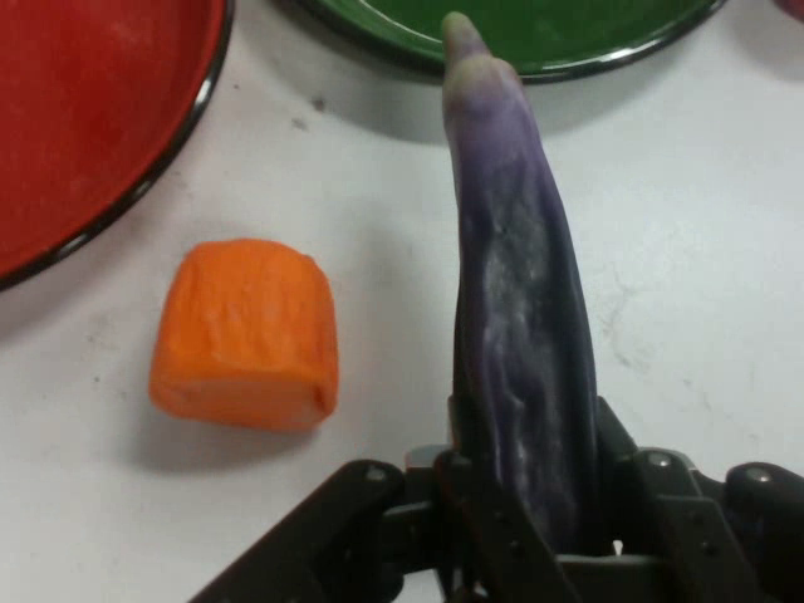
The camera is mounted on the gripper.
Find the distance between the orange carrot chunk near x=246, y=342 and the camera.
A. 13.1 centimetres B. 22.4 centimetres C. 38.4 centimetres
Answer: B
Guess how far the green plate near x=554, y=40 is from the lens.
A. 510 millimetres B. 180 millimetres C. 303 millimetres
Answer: C
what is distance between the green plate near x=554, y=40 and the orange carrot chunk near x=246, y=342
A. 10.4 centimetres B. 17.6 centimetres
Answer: B
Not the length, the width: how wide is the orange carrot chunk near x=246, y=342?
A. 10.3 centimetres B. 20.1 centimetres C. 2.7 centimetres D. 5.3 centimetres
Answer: D
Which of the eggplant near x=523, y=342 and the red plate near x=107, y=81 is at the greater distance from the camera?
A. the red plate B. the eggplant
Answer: A
